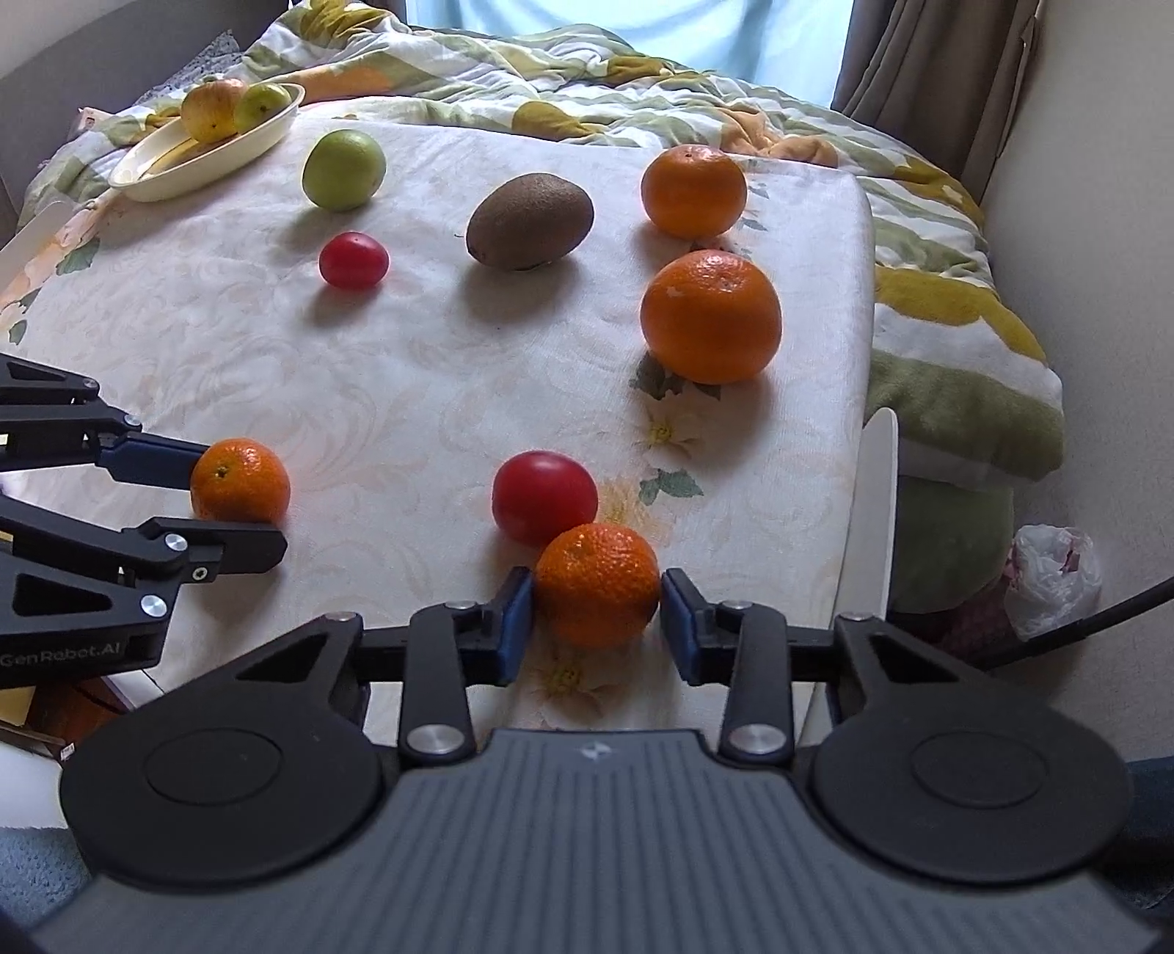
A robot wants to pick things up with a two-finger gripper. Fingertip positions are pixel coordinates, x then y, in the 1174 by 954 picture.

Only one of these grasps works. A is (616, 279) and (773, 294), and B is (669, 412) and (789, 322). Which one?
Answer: B

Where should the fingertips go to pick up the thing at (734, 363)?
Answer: [[614, 310], [795, 369]]

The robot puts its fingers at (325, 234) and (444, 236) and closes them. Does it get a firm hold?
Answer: No

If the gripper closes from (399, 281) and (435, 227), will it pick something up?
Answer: No

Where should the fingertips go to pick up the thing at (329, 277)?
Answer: [[299, 268], [421, 274]]

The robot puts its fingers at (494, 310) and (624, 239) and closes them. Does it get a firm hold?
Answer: No

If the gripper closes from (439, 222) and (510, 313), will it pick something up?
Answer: No

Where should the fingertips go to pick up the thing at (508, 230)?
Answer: [[448, 242], [613, 249]]

